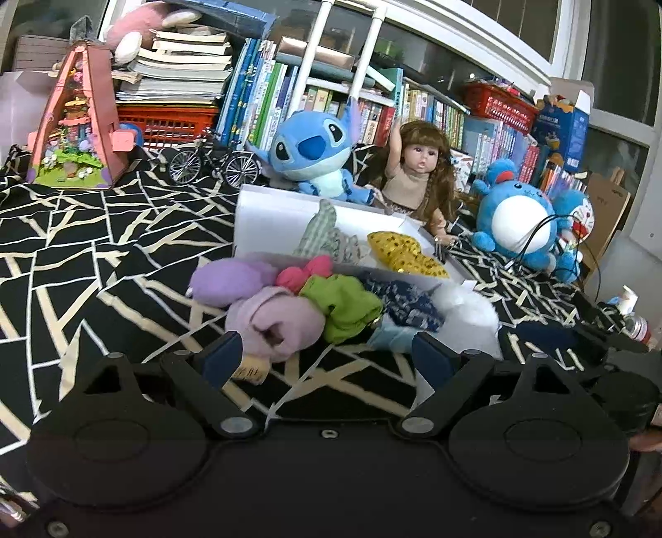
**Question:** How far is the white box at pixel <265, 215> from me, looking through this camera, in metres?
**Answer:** 0.444

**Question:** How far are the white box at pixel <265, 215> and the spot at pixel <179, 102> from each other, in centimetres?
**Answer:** 27.5

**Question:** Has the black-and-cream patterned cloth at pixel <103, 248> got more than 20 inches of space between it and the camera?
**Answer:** No.

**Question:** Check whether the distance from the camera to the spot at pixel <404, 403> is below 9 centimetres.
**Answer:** No.

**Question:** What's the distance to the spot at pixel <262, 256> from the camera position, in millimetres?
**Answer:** 276

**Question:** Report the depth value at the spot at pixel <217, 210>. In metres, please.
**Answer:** 0.425

